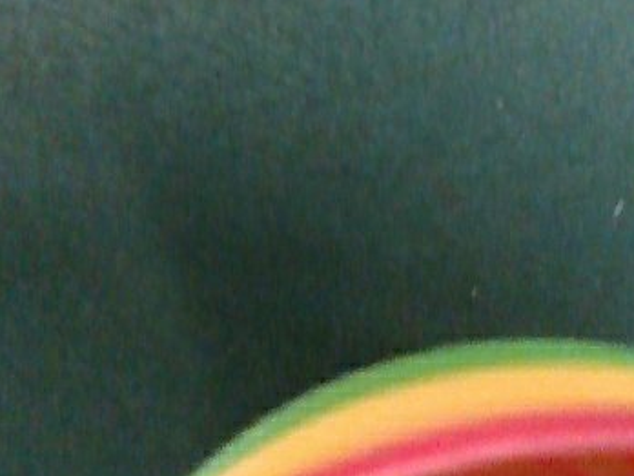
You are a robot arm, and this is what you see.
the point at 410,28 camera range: 6.6 inches
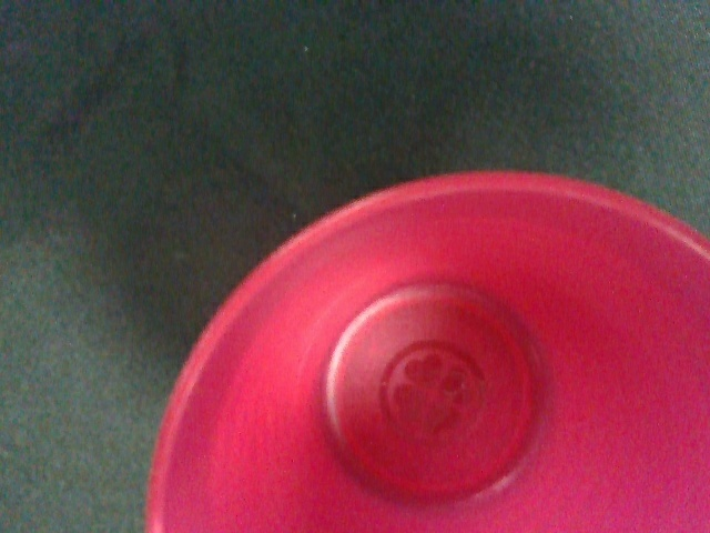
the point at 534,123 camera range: 6.2 inches
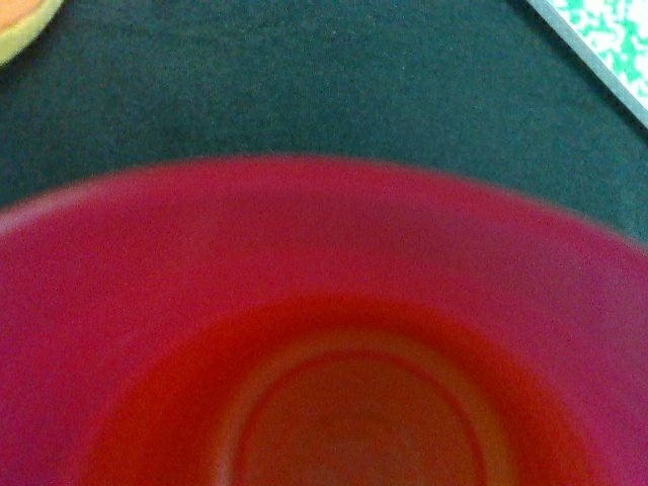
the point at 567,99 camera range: 6.8 inches
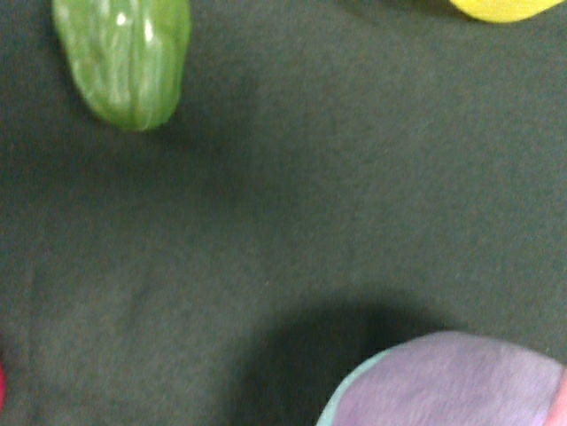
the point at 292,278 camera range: 9.0 inches
